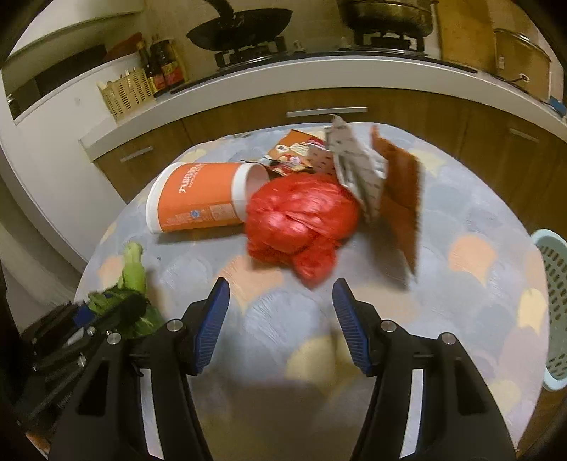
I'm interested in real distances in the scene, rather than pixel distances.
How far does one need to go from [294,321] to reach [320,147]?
13.8cm

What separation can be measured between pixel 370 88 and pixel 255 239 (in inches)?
12.98

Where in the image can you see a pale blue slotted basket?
[556,308]

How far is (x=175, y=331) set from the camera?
7.0 centimetres

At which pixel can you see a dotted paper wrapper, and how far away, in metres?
(358,166), 0.138 metres

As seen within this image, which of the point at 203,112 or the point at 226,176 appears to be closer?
the point at 226,176

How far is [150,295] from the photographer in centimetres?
18.0

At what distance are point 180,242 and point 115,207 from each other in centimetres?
60.8

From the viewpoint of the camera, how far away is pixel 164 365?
0.053 metres

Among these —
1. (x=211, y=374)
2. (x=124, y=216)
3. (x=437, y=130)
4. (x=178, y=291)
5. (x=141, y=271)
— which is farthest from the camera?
(x=437, y=130)

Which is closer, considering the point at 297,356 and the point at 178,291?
the point at 297,356

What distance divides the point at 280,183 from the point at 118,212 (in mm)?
722

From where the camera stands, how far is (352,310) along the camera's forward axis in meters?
0.084

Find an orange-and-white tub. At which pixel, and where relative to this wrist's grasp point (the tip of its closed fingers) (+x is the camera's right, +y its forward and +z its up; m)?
(201, 198), offset (-0.071, 0.048, 0.065)

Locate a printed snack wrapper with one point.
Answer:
[293,152]

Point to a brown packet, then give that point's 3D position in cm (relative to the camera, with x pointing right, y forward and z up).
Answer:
[400,184], at (6.7, 10.9, 2.6)

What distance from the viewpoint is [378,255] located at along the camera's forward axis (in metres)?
0.160

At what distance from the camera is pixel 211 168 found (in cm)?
18.7

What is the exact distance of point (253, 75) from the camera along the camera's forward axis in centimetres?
29.8

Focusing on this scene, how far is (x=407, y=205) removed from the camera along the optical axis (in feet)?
0.350

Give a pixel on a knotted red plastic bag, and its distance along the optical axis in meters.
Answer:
(301, 220), 0.146 meters

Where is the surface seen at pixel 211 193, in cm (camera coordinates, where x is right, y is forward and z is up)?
(-5.9, 17.5, 3.2)

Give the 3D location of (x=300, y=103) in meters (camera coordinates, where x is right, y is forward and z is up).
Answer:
(0.031, 0.338, 0.225)
